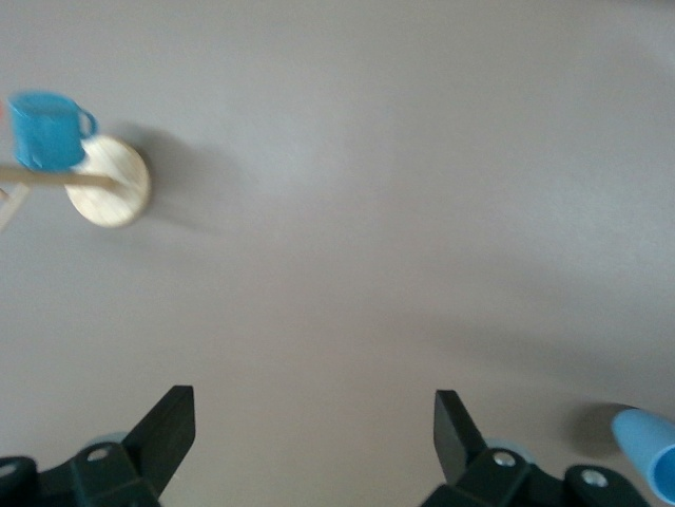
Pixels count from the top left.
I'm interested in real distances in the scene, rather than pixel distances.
The distance from the spot at column 410, row 91 to the spot at column 268, row 96 is 8 inches.
The spot at column 104, row 259 and the spot at column 128, row 412 sit about 10 inches from each other.
Comparing the spot at column 82, row 394 with the spot at column 297, row 135, the object at greater depth is the spot at column 82, row 394.
The distance between the lens and the spot at column 410, row 91 is 22 inches.
The spot at column 268, row 96 is at a depth of 23 inches.
A straight line from the spot at column 454, row 183 to the spot at column 297, row 135 would be 9 inches long.
